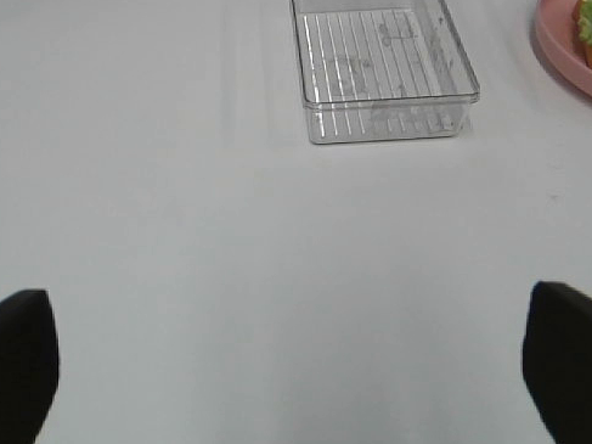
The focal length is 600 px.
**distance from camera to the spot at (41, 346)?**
Approximately 11.5 centimeters

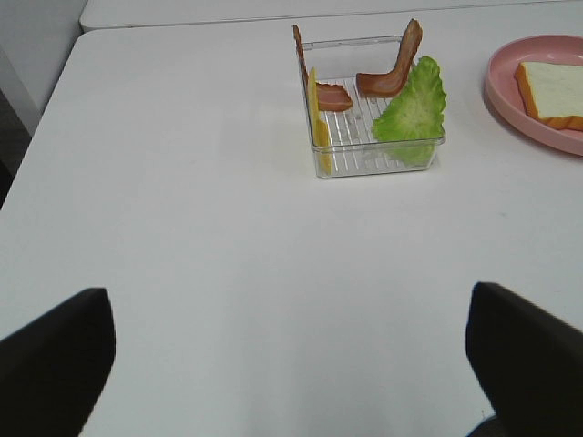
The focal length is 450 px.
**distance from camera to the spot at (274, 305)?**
Approximately 38.6 centimeters

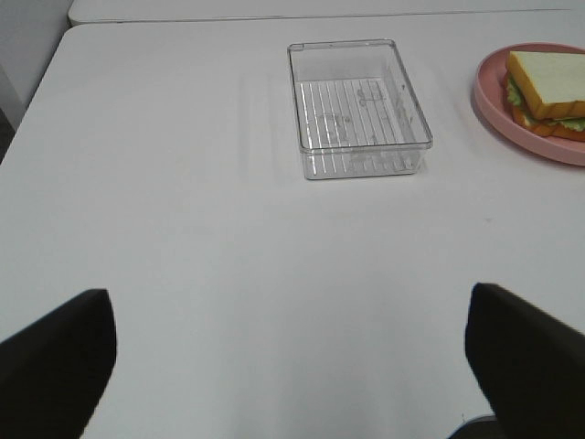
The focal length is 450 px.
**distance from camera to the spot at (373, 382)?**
Approximately 34.4 centimeters

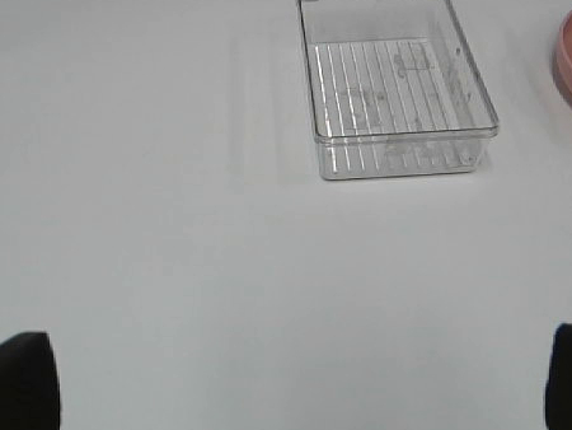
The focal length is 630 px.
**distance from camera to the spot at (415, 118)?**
Approximately 52.1 centimeters

